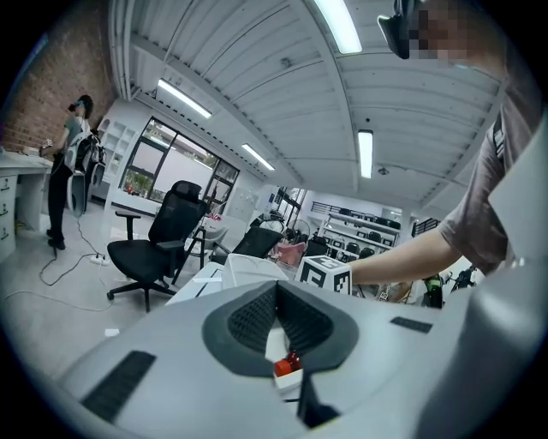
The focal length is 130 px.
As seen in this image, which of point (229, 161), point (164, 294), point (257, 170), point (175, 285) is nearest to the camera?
point (164, 294)

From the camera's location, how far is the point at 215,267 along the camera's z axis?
495 millimetres

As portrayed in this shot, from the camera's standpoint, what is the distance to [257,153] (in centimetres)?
301.4

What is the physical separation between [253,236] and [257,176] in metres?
4.067

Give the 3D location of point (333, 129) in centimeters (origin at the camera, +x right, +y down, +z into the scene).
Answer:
(102.5, -152.0, 186.3)

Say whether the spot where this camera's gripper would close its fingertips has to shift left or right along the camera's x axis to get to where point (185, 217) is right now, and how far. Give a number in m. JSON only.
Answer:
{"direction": "left", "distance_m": 0.805}

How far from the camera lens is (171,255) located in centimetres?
77.2

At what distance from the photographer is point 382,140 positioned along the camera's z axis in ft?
5.051

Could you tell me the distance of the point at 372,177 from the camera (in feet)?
8.529

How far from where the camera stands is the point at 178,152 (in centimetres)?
301.5

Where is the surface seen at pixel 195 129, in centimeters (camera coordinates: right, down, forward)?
(-226.1, -255.9, 299.0)

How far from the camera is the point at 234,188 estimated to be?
450.7 centimetres

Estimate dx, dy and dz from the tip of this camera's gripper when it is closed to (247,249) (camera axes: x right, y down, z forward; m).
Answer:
(-0.258, 0.244, 1.105)

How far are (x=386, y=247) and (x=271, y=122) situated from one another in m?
3.783

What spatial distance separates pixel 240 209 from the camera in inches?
177.88

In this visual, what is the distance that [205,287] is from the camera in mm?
343

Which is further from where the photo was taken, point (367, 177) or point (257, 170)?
point (257, 170)

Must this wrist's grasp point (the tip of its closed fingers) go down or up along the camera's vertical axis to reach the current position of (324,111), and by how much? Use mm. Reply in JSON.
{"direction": "up", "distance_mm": 1687}

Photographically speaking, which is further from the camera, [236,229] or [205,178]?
[205,178]

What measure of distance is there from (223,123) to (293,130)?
5.803ft

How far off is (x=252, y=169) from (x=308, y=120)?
311.8 centimetres

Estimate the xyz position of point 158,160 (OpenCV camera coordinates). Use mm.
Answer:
(-3171, -1586, 2705)

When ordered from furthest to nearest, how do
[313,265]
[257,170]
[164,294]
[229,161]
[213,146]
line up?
[257,170] → [229,161] → [213,146] → [164,294] → [313,265]

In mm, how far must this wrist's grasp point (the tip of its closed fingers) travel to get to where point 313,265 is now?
111

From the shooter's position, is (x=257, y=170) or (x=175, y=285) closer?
(x=175, y=285)

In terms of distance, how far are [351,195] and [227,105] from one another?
3841 millimetres

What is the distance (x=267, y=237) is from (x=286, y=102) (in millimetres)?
2099
